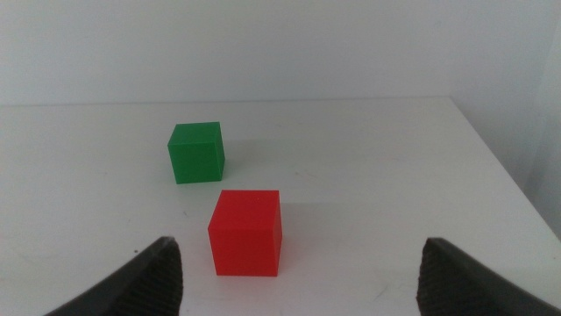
Prompt: Looking at the image, how far left or right of the fingertips is the red cube located at x=247, y=233 (m)?
Response: For the fingers to line up with the red cube located at x=247, y=233, the hand should shift 0.032m left.

Prompt: How far does the camera sit from the red cube located at x=247, y=233 (m)?
Response: The range from the camera to the red cube located at x=247, y=233 is 0.294m.

Prompt: Tell me how much farther the gripper must advance to line up with the green cube located at x=196, y=151. Give it in m.
Response: For the fingertips to be even with the green cube located at x=196, y=151, the arm must advance 0.296m.

Prompt: how much do we shift the wrist sideways to center the fingers on the green cube located at x=196, y=151
Give it in m.
Response: In the left-right direction, the green cube located at x=196, y=151 is displaced from the claw by 0.097m left.

